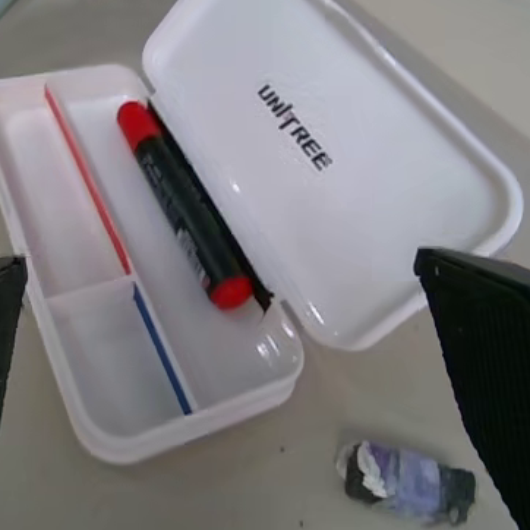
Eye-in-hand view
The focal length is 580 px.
The pencil case and the small crumpled scrap: which one is nearer to the camera?
A: the pencil case
B: the small crumpled scrap
B

the small crumpled scrap, width
A: 1.0 cm
B: 2.1 cm
B

Teleop here, how wide is the red marker so I can set the jaws?
1.6 cm

From this vantage point, how far off is the red marker?
A: 49.4 cm
B: 24.0 cm
C: 101.9 cm
B

please estimate depth for the thin red-and-blue stick
A: 96.2 cm
B: 47.7 cm
C: 23.7 cm
D: 11.8 cm
C

